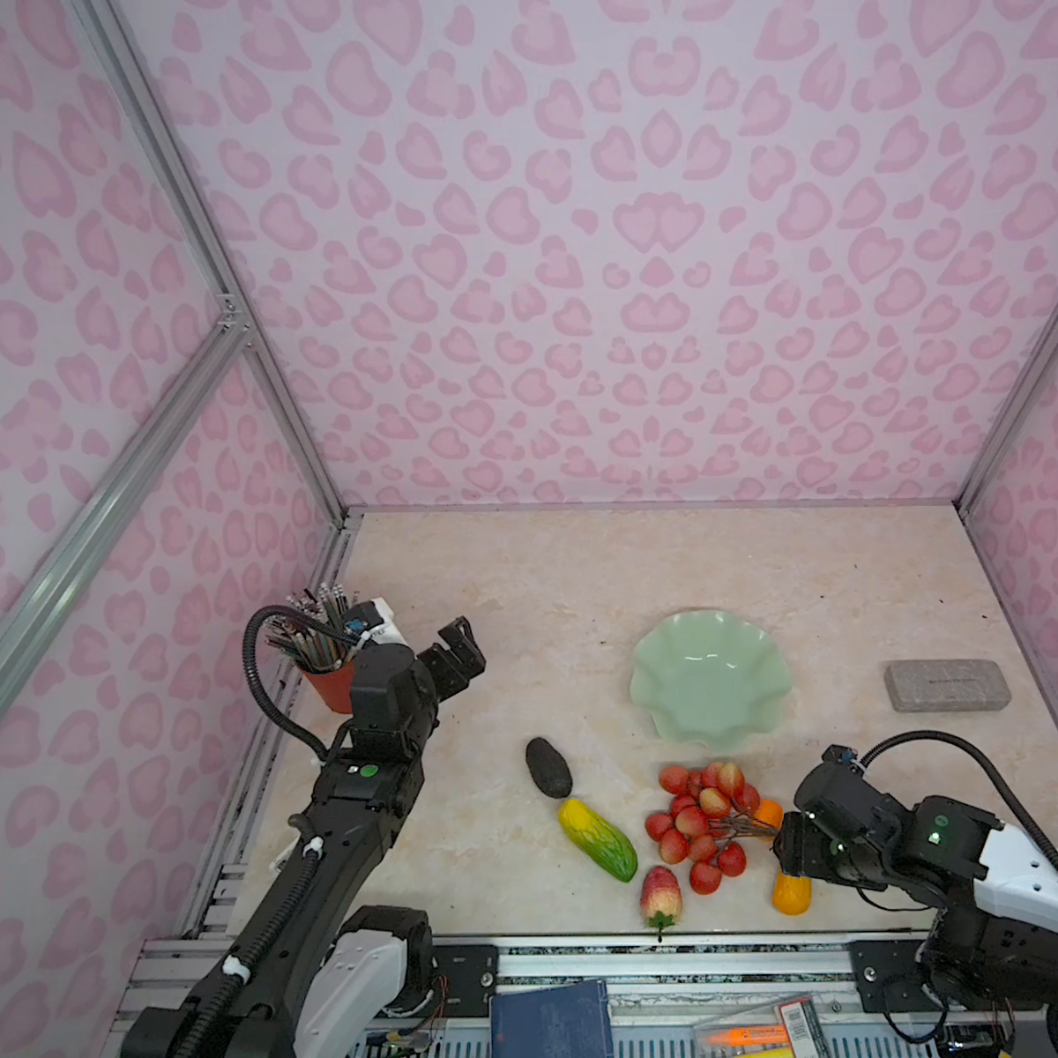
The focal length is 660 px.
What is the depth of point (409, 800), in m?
0.61
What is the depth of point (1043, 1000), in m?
0.60
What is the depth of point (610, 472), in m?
1.22
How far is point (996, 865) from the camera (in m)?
0.54
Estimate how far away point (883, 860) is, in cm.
62.3
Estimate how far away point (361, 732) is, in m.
0.62
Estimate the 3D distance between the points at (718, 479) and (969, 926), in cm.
78.4
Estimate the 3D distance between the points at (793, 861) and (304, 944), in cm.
50.1
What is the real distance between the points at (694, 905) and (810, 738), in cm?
28.5
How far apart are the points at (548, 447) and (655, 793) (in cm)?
61.2
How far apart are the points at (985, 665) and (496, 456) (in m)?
0.86
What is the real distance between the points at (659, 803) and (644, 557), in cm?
43.9
